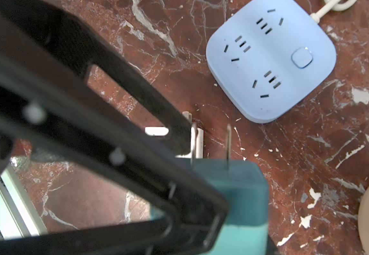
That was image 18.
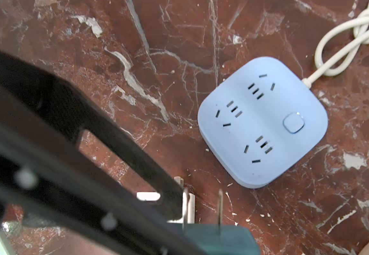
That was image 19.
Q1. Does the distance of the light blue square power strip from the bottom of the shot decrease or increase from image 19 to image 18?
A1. increase

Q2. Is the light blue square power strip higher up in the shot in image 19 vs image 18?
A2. no

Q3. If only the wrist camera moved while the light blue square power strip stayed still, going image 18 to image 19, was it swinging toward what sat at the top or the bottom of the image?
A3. the top

